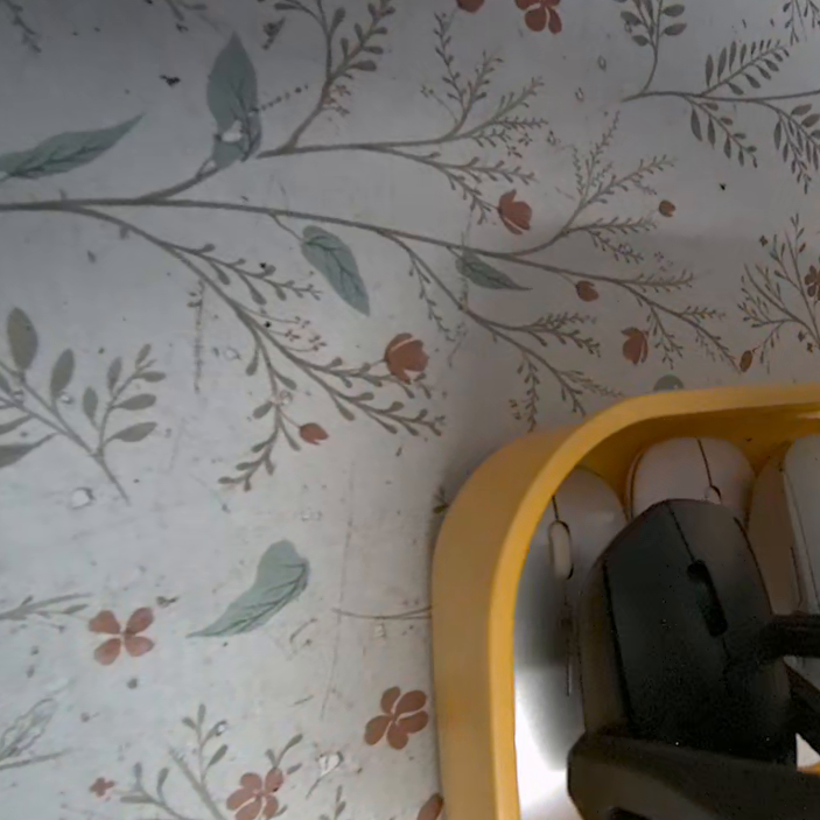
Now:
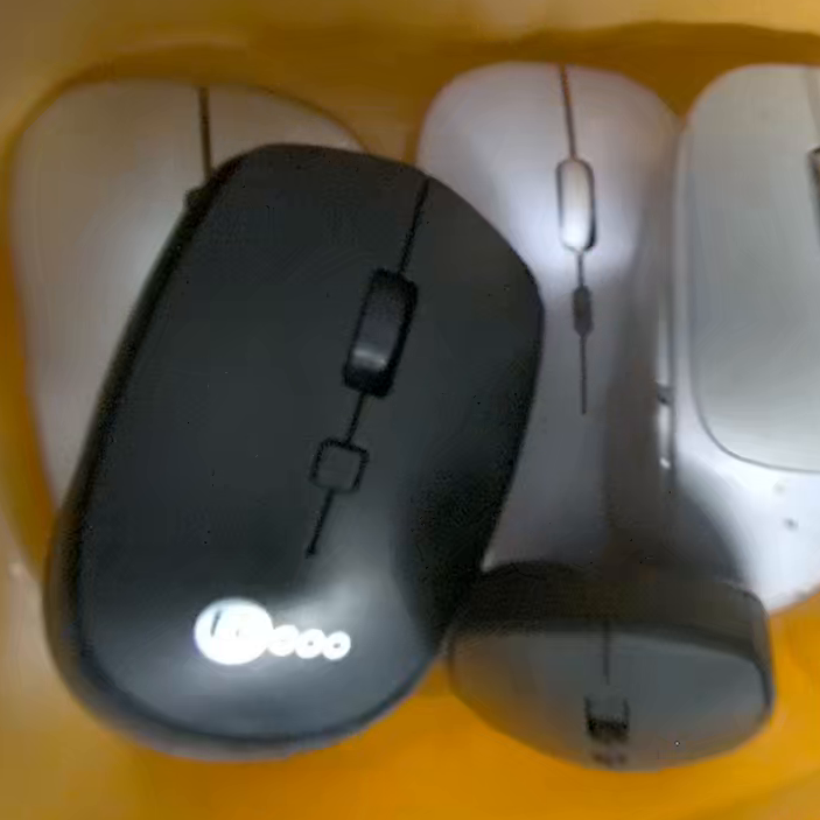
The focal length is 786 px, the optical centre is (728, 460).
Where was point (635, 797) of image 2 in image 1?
out of view
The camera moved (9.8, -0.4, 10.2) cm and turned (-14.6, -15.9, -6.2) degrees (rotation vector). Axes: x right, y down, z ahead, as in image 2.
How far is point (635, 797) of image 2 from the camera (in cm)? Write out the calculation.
In image 1: out of view, so can't triangulate
Depth: about 17.8 cm
